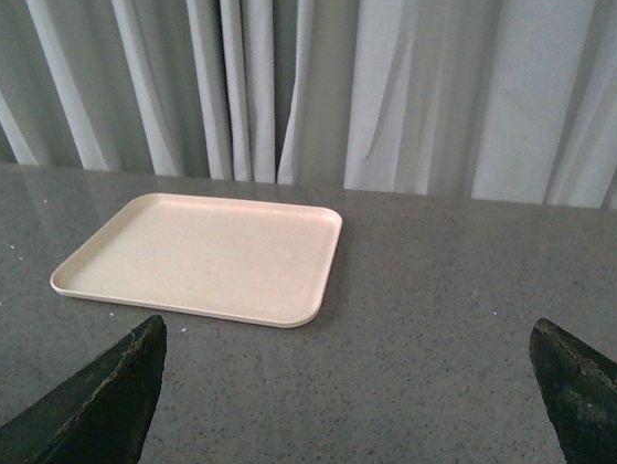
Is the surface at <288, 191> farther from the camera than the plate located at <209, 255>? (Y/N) Y
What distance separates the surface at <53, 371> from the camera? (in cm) 39.4
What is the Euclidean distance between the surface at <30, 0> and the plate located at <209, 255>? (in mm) 441
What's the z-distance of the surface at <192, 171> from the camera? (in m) 0.751
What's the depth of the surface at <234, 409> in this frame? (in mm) 357
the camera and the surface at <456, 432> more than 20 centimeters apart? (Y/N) Y
